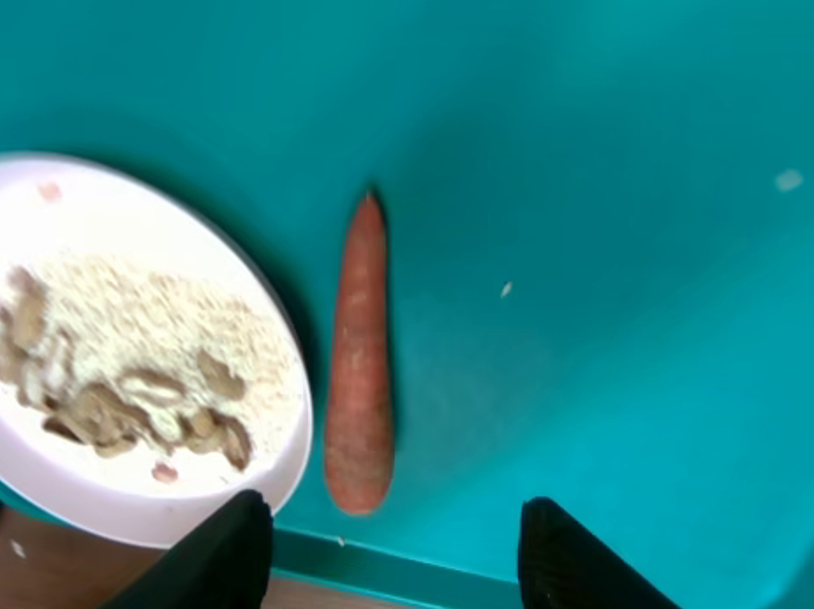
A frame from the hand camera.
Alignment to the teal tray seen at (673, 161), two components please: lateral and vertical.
Along its own axes, the gripper should go toward the teal tray by 3 in right and 1 in up.
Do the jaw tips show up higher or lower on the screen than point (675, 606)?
In the shot, the jaw tips appear higher than point (675, 606).
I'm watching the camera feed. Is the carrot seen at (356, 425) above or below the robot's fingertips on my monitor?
The carrot seen at (356, 425) appears above the robot's fingertips in the 2D image.
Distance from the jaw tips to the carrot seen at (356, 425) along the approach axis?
The along-axis distance from the fingertips to the carrot works out to 4 in.
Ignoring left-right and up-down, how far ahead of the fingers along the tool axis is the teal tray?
Counting only the direction the gripper points, the teal tray is ahead of the jaw tips by 4 in.
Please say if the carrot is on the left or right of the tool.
Relative to the end effector, the carrot falls on the left.
